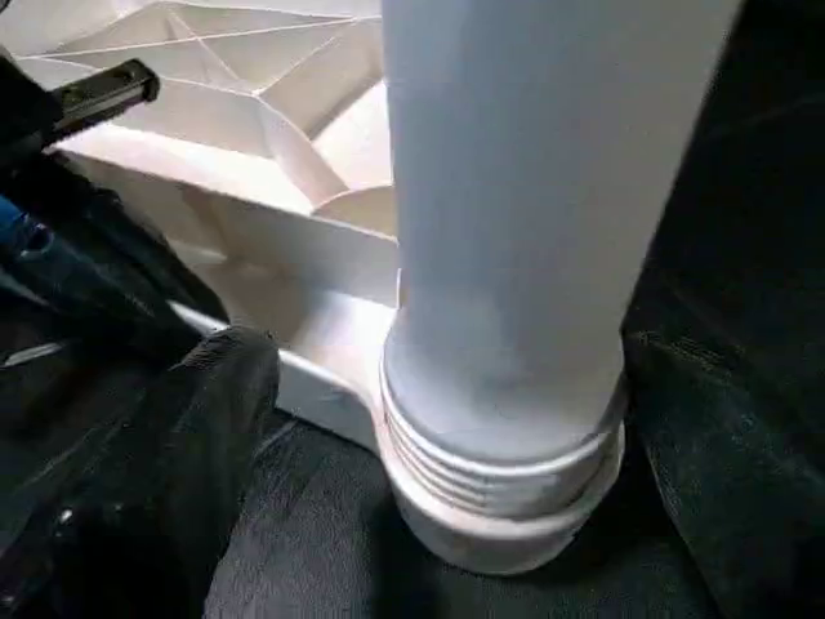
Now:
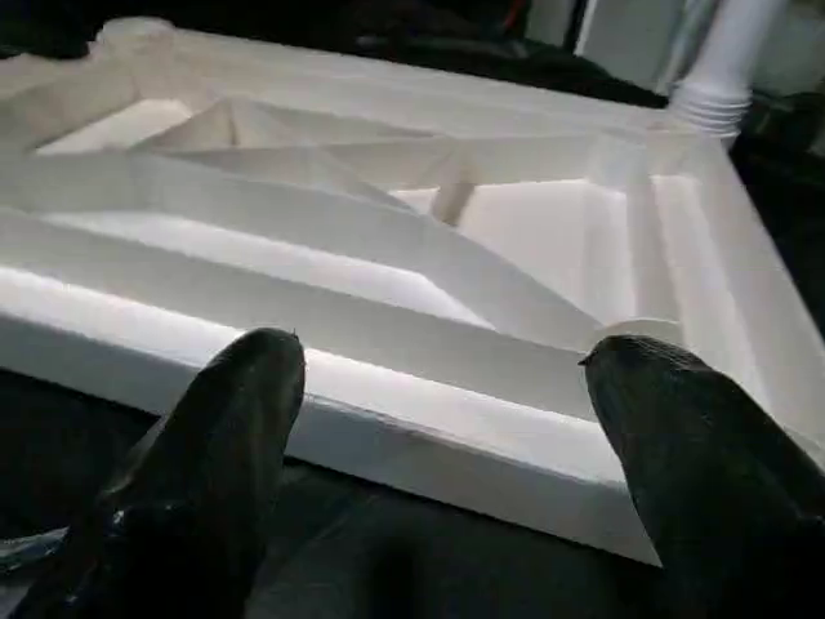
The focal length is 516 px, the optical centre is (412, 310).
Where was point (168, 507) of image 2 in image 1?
on the gripper
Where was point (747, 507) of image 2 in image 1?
on the gripper
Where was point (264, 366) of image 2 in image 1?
on the gripper
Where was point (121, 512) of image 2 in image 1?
on the gripper
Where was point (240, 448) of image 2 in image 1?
on the gripper
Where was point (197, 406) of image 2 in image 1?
on the gripper
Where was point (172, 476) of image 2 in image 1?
on the gripper
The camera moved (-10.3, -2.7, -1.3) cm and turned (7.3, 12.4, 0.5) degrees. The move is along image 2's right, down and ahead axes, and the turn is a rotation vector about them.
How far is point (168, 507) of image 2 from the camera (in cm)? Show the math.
Match in image 1: it moves with the camera, so can't triangulate
Depth by eye ≈ 5.5 cm
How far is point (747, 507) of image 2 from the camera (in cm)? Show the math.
Match in image 1: it moves with the camera, so can't triangulate
Depth by eye ≈ 6.1 cm
